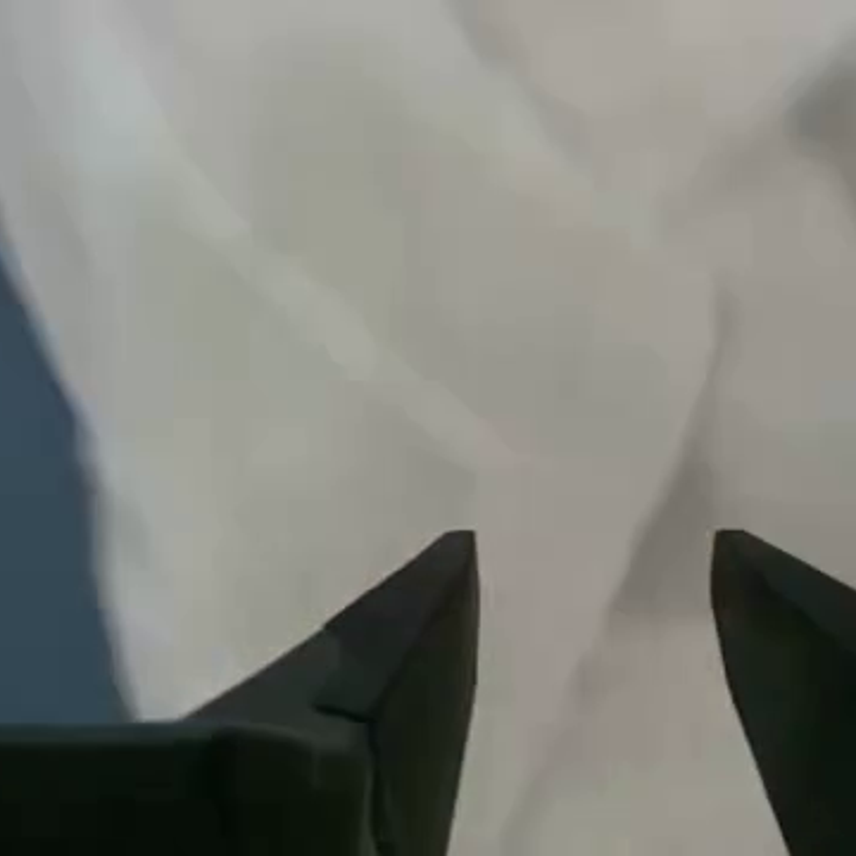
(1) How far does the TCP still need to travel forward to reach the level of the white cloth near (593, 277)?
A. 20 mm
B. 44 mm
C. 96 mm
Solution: C. 96 mm
